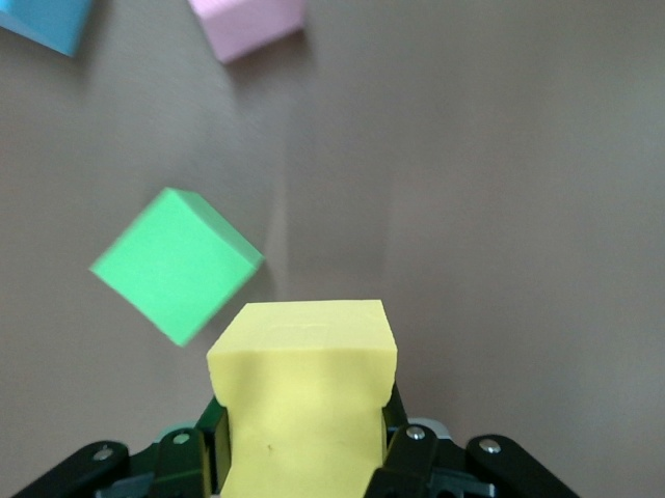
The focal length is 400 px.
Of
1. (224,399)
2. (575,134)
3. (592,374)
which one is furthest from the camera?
(592,374)

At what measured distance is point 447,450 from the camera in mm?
112

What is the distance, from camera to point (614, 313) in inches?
11.99

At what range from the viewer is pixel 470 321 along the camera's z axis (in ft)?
0.962

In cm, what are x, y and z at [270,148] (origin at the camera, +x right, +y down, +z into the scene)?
(-4.3, -6.8, 26.6)

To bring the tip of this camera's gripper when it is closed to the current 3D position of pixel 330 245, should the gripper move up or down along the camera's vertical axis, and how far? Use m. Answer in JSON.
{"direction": "up", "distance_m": 0.063}

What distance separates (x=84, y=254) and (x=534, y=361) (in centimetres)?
32.7

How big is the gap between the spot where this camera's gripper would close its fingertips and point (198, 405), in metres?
0.150

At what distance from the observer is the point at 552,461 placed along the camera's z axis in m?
0.312

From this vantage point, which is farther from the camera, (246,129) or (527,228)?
(527,228)

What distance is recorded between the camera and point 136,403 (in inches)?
10.78

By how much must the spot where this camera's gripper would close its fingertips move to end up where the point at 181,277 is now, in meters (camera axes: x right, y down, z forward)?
(-0.070, -0.045, 0.048)

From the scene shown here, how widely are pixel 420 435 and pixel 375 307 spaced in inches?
2.65

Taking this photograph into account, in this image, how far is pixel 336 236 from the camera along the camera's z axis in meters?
0.277

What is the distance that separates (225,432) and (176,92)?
0.215 m

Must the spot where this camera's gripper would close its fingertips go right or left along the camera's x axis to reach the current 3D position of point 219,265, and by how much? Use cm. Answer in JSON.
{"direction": "left", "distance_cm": 5.0}

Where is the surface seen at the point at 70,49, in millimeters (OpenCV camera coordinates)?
(-163, -124, 245)

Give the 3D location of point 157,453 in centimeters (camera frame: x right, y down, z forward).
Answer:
(-4.8, 5.5, 10.7)

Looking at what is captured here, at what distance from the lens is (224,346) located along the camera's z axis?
0.133 m

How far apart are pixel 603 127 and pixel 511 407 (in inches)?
8.58

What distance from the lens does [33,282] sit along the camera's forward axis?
25.9 cm

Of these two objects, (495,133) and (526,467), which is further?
(495,133)

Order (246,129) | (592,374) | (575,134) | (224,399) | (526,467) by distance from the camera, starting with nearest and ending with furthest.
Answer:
1. (526,467)
2. (224,399)
3. (246,129)
4. (575,134)
5. (592,374)

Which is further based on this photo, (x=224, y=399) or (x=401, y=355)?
(x=401, y=355)

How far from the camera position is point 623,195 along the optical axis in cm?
29.6

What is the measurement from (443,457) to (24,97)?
0.302 meters

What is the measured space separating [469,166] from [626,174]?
12.2 centimetres
